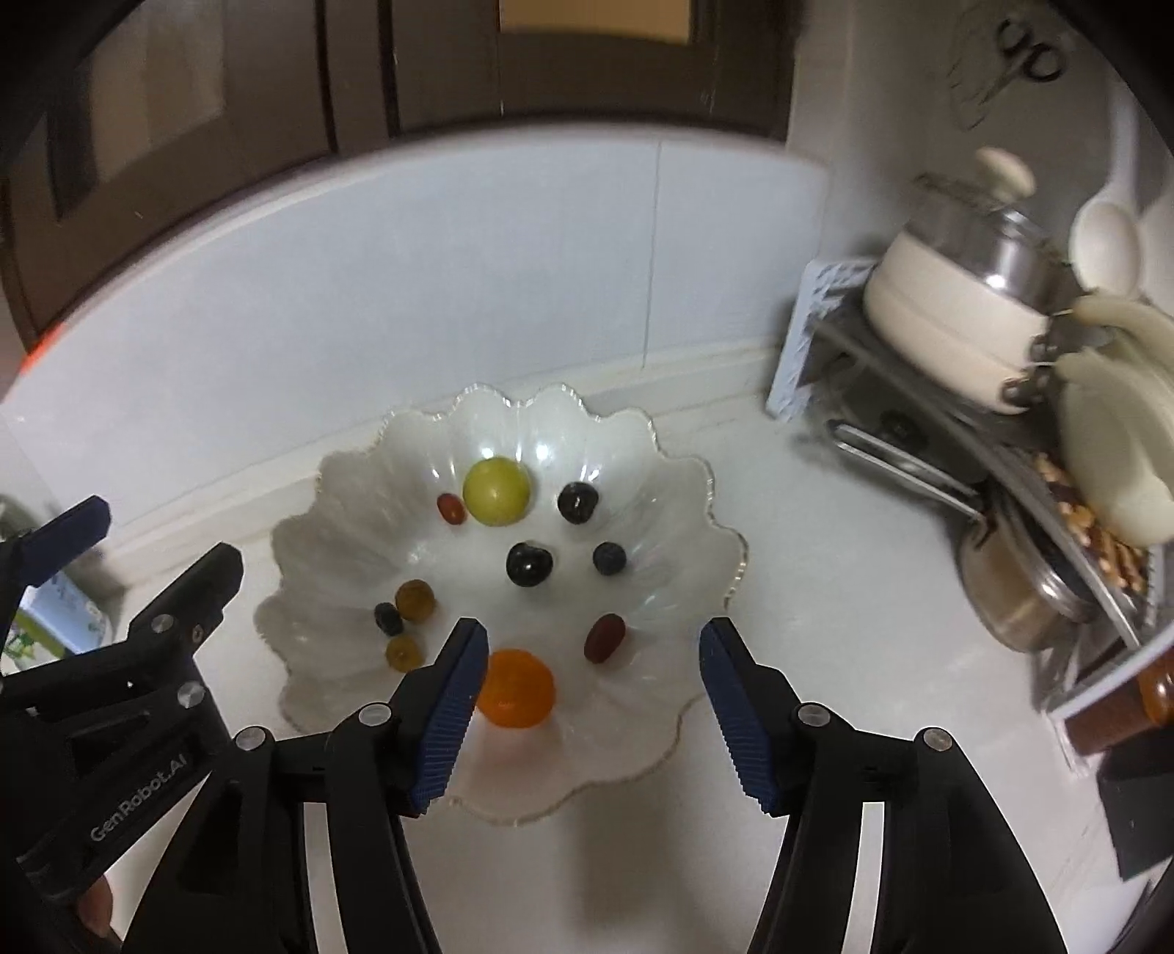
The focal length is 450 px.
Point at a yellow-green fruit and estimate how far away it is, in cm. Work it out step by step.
Position in the image: (495, 492)
Opposite edges: (462, 491), (530, 491)
Size in the image = 530 - 462 = 68 px
Physical size ≈ 4.7 cm
Distance = focal length × physical size / size in the image = 450 × 4.7 / 68 = 31.1 cm
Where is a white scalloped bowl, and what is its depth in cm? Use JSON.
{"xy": [373, 531], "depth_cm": 29.9}
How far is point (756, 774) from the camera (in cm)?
7.1
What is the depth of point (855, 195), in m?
0.31
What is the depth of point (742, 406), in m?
0.43
